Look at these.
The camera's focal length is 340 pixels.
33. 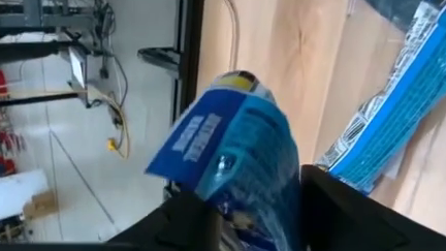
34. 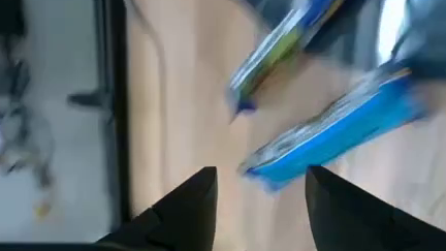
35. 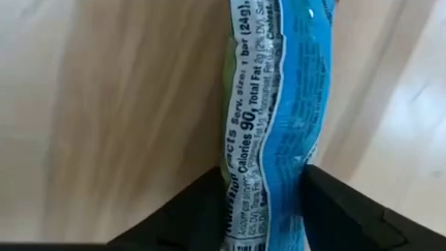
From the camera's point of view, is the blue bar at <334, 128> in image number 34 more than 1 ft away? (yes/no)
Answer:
no
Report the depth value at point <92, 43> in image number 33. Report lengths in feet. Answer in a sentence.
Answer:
Point <92, 43> in image number 33 has a depth from the camera of 9.9 ft.
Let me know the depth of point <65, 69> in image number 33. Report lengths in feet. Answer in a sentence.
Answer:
Point <65, 69> in image number 33 appears at a camera distance of 11.0 ft.
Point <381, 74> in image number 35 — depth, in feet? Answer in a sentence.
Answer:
The camera sees point <381, 74> in image number 35 at a depth of 0.3 ft.
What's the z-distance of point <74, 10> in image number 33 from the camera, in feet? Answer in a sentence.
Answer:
Along the camera's viewing axis, point <74, 10> in image number 33 is 9.3 ft out.
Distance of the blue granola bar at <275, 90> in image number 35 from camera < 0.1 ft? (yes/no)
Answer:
no
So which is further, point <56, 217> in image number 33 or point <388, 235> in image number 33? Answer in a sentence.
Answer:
Between point <56, 217> in image number 33 and point <388, 235> in image number 33, the one lying at greater depth is point <56, 217> in image number 33.
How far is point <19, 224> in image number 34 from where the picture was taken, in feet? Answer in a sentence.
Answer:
The camera is separated from point <19, 224> in image number 34 by 10.3 ft.
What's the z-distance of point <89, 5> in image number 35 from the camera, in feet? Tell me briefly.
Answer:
The depth of point <89, 5> in image number 35 is 0.3 ft.
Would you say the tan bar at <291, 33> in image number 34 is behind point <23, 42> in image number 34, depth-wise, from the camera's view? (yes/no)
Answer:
no
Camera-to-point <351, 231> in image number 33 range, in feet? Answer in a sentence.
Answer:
Looking through the camera, point <351, 231> in image number 33 is about 0.2 ft away.
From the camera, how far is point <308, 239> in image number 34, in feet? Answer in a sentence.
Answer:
From where the picture was taken, point <308, 239> in image number 34 is about 0.9 ft away.
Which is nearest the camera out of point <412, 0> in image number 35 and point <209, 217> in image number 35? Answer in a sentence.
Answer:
Measured from the camera, the closer of point <412, 0> in image number 35 and point <209, 217> in image number 35 is point <209, 217> in image number 35.
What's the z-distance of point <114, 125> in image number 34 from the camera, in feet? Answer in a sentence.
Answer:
In camera coordinates, point <114, 125> in image number 34 has a depth of 1.2 ft.
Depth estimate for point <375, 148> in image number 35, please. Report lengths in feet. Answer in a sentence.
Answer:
Looking through the camera, point <375, 148> in image number 35 is about 0.4 ft away.
